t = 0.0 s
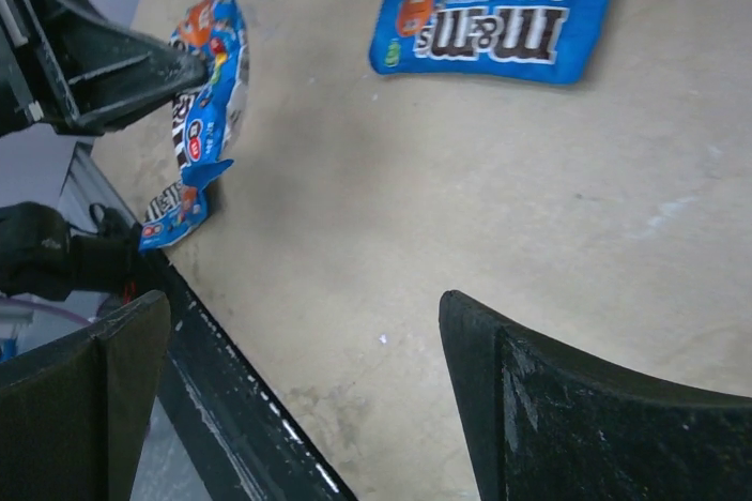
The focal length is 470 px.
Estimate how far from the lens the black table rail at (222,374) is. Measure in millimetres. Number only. 405
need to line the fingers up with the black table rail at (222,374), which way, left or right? left
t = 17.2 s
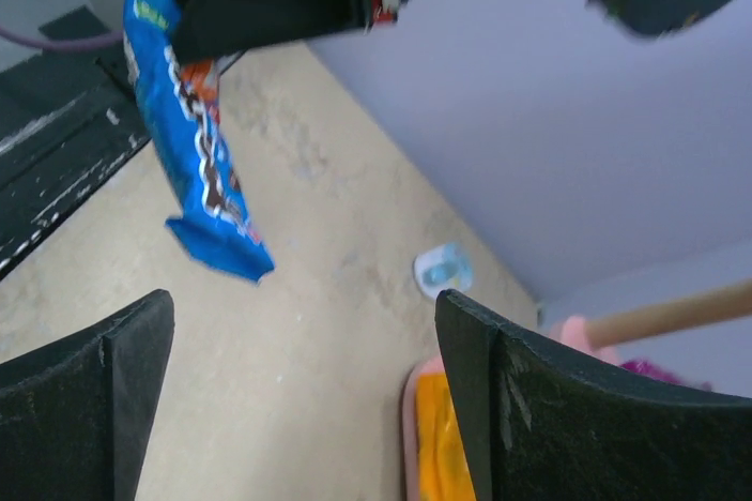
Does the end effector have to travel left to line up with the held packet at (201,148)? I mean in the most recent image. Yes
